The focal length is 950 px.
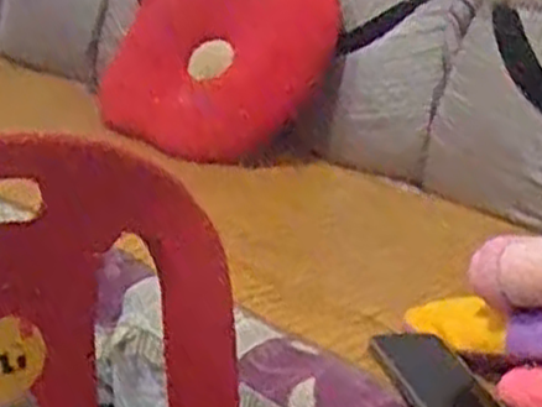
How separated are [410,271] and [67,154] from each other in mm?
732

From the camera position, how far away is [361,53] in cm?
155.5

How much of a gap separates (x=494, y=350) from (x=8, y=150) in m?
0.50

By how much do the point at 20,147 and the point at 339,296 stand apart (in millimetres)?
672

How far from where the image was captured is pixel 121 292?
1.03 meters

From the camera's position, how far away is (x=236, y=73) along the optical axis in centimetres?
173.5

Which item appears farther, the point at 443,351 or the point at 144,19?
the point at 144,19

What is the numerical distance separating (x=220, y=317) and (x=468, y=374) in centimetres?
23.9

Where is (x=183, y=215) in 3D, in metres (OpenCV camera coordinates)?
(-0.074, 0.010, 0.804)

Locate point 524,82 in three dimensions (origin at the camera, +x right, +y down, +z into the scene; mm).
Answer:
(405, -194, 1532)

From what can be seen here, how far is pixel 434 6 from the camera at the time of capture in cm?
156.0

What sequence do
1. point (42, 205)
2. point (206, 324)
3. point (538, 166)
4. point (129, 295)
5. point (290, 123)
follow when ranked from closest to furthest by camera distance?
point (42, 205) < point (206, 324) < point (129, 295) < point (538, 166) < point (290, 123)

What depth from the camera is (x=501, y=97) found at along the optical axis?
1.54m

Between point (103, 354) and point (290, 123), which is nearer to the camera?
point (103, 354)

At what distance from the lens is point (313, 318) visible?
47.78 inches

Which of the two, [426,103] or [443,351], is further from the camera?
[426,103]

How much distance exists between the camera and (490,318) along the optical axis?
0.94 meters

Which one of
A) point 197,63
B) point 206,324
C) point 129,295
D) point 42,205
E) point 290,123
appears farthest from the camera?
point 290,123

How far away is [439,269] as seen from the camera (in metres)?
1.33

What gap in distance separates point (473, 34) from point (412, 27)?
0.10 metres

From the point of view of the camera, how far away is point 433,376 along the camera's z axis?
2.977ft

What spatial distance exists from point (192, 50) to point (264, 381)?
832 millimetres

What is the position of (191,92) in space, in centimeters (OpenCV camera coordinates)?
(-14.5, -20.2, 173.1)
